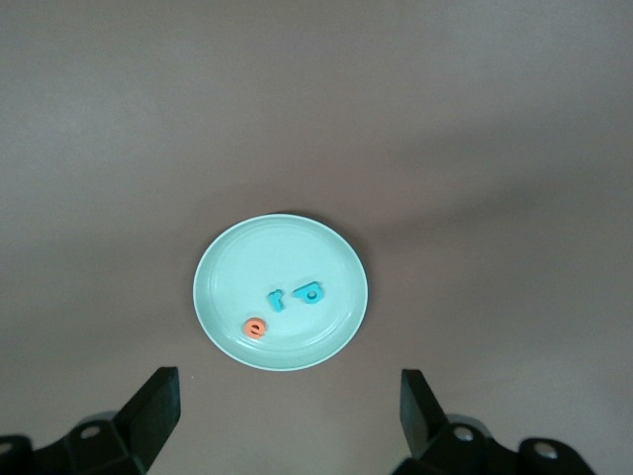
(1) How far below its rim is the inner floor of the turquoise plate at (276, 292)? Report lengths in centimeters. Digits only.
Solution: 1.8
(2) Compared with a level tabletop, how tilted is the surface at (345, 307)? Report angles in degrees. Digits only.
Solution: 22
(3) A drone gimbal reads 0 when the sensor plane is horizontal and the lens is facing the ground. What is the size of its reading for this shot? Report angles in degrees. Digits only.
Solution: 18
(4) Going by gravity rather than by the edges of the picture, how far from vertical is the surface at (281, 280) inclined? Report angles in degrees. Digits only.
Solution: 90
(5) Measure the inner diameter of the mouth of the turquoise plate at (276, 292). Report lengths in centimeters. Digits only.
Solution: 18.9
